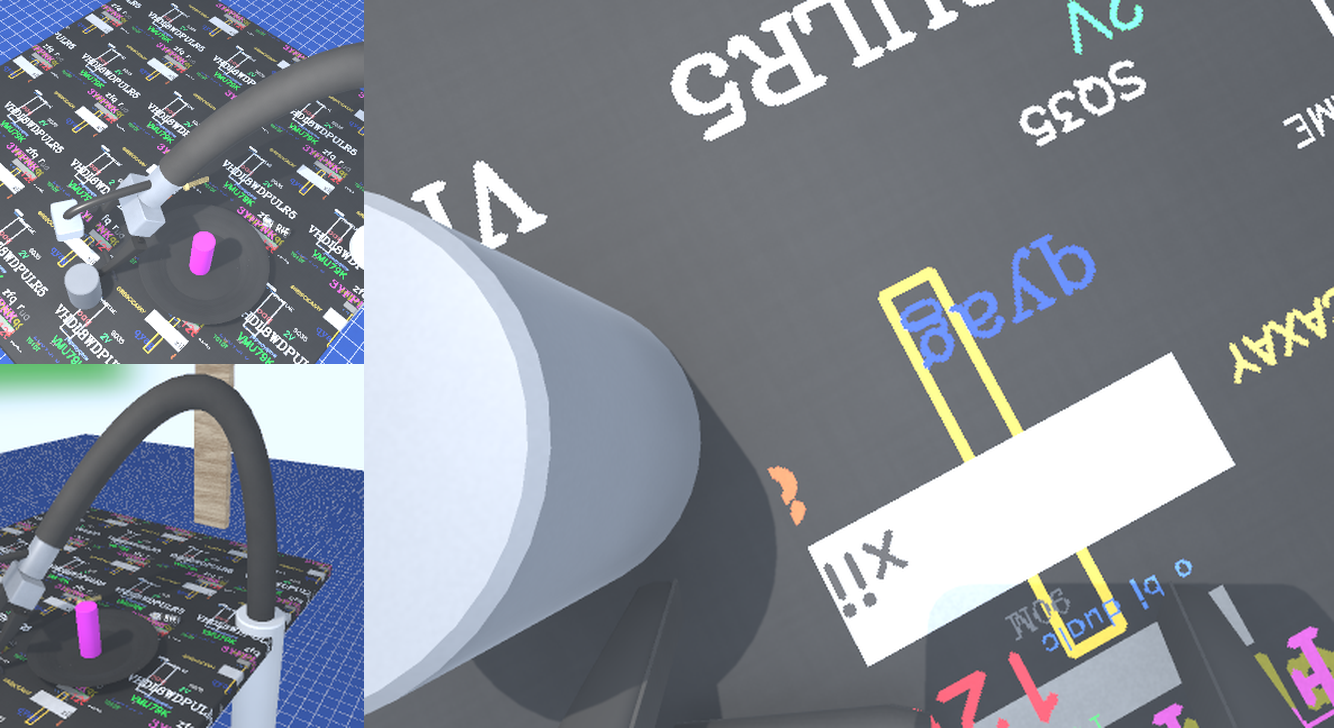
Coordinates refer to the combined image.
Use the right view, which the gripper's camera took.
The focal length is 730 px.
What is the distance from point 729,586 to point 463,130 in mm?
96

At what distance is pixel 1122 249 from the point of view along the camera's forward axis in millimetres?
131

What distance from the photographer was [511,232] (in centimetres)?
13.5

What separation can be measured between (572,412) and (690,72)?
0.282 ft

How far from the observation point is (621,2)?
13.9cm

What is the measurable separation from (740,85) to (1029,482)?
0.090 meters

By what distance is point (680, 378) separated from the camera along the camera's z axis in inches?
4.96

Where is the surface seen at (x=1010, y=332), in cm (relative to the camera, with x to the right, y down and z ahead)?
(2.9, -0.6, 13.0)

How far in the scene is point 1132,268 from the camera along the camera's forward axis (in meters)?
0.131

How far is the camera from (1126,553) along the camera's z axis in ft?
0.412

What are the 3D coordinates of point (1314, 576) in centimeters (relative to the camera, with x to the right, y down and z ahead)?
(8.2, 3.8, 12.4)

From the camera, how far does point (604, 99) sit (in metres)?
0.137

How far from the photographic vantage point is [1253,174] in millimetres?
131

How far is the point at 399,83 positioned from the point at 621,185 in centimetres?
4.6
